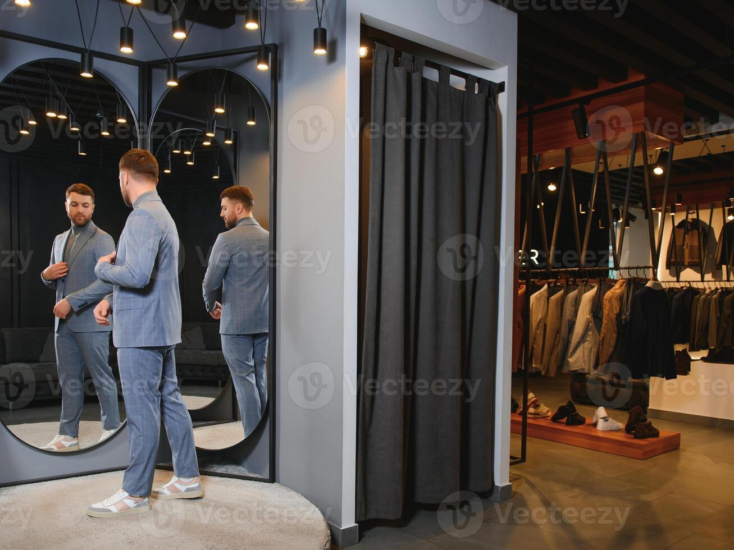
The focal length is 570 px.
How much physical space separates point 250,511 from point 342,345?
91 centimetres

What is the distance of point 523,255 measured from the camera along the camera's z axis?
5.77m

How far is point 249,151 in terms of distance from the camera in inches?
127

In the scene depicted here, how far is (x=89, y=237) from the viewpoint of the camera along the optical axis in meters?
3.12

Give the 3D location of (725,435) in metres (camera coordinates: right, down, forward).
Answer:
(3.46, 1.55, 5.61)

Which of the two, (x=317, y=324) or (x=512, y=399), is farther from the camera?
(x=512, y=399)

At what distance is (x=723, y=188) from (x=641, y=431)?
15.5 ft

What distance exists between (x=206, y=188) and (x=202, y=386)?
3.71ft

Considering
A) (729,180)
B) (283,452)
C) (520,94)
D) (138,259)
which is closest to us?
(138,259)

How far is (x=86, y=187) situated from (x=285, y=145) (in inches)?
44.2

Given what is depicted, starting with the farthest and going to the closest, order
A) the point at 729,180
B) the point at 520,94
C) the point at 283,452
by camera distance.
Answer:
the point at 729,180 → the point at 520,94 → the point at 283,452

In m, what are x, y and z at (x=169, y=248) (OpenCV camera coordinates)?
(-0.99, -0.13, 2.82)

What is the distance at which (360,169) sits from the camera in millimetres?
3440

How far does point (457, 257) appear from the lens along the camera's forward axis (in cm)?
330

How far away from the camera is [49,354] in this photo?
118 inches

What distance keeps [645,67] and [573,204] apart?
130 cm

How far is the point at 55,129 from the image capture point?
305 cm

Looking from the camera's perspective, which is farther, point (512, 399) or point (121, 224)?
point (512, 399)

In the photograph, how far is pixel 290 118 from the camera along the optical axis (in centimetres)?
316

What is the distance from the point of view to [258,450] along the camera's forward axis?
3.24 m

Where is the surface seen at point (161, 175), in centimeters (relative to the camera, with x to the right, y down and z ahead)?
(-118, -57, 323)

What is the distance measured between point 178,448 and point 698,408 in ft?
18.0
